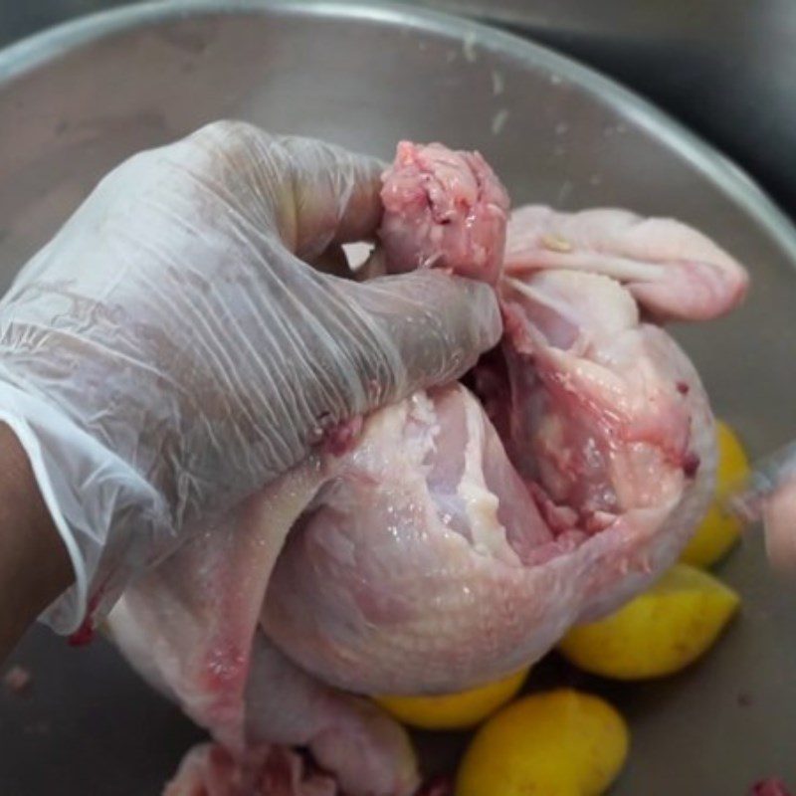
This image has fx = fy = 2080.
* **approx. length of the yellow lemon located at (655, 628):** 7cm
